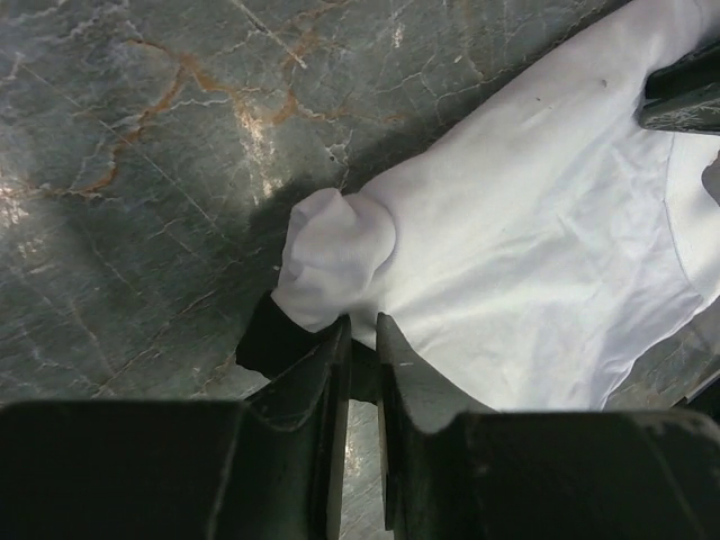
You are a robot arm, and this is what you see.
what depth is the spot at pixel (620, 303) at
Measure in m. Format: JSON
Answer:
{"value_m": 0.229}
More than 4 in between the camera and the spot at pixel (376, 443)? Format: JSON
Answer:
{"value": true}
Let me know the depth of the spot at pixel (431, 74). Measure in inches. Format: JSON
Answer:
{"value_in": 5.4}
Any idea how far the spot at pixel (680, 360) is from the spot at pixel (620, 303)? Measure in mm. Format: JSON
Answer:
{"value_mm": 159}
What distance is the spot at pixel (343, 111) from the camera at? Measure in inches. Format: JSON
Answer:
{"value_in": 5.0}
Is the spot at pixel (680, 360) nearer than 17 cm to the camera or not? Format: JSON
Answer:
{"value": false}
